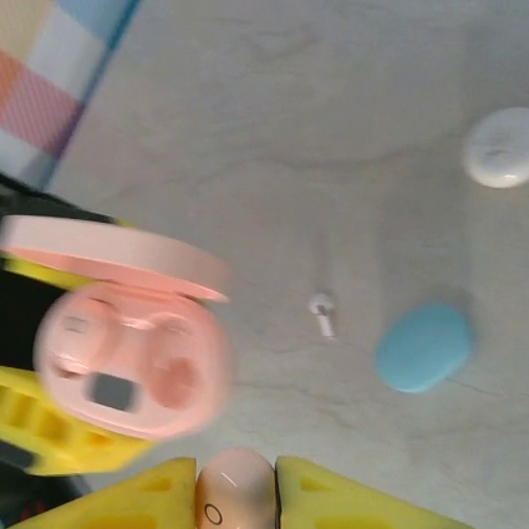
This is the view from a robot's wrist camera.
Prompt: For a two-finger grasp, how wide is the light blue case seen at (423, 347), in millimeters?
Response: About 42 mm.

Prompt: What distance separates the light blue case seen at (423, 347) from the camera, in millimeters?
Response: About 286 mm.

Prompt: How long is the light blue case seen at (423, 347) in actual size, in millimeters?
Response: About 59 mm.

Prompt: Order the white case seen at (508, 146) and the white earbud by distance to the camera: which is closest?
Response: The white case.

